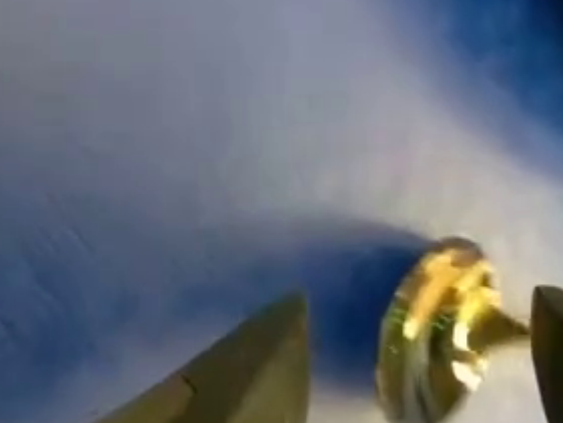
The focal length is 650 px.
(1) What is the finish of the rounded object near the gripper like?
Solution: Shiny gold with bright reflections
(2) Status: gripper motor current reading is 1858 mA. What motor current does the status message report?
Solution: The reported motor current is 1858 mA.
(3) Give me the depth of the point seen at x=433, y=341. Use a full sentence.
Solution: From the lens, the point seen at x=433, y=341 is about 5.0 inches away.
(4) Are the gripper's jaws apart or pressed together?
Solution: The jaws are apart.
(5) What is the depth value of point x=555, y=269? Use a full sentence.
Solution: Measured from the camera, point x=555, y=269 is 7.0 inches away.
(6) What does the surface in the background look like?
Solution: A pale surface with bluish shadows
